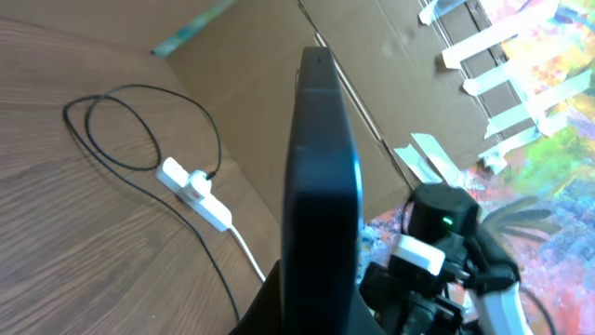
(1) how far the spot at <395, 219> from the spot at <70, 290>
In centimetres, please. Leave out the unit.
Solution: 92.0
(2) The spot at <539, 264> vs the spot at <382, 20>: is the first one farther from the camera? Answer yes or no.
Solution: yes
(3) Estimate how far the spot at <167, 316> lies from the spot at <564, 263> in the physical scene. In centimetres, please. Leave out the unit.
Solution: 123.7
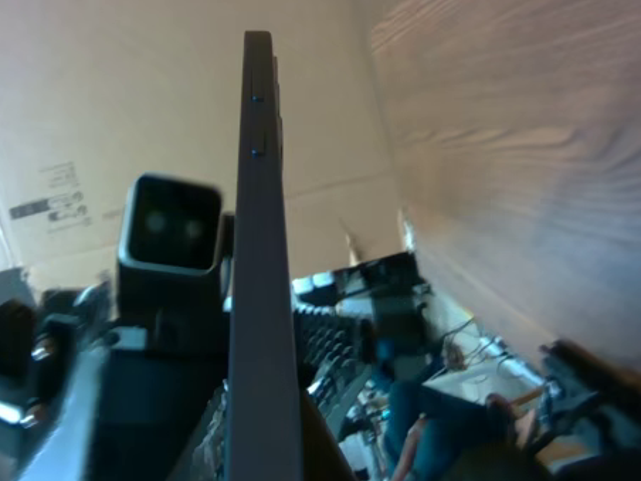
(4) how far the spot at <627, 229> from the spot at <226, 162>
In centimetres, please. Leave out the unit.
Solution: 58.2
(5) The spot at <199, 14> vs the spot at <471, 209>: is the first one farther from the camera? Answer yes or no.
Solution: yes
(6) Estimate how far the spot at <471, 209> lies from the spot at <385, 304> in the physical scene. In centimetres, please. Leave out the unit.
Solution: 399.0
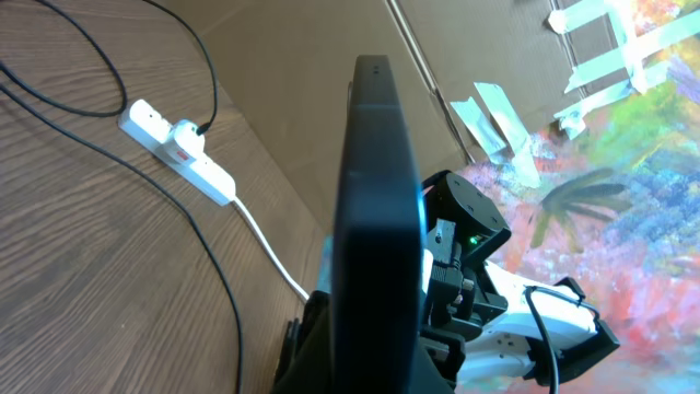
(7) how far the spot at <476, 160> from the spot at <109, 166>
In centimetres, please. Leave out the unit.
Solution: 80.0
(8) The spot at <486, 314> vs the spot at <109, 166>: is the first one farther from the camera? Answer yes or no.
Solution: no
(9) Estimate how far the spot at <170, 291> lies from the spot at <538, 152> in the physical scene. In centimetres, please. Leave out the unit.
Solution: 90.2
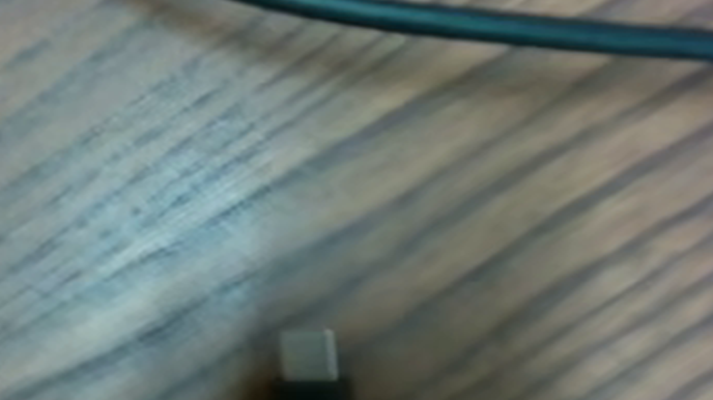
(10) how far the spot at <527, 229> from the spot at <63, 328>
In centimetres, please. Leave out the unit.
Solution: 7.4
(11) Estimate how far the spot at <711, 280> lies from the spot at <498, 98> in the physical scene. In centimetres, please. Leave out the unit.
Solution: 4.4
